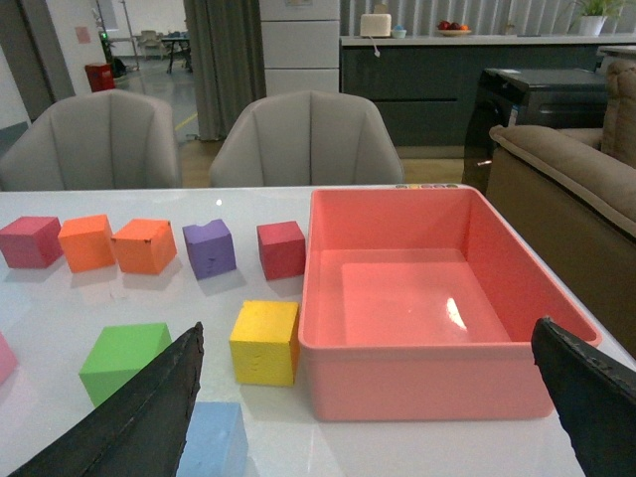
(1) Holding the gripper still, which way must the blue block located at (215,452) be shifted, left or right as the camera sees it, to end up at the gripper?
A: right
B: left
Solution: A: right
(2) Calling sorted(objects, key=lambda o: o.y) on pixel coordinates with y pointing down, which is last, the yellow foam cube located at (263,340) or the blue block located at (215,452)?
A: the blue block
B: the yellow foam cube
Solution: A: the blue block
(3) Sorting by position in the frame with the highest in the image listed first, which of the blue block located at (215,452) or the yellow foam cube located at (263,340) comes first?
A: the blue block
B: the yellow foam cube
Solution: B: the yellow foam cube
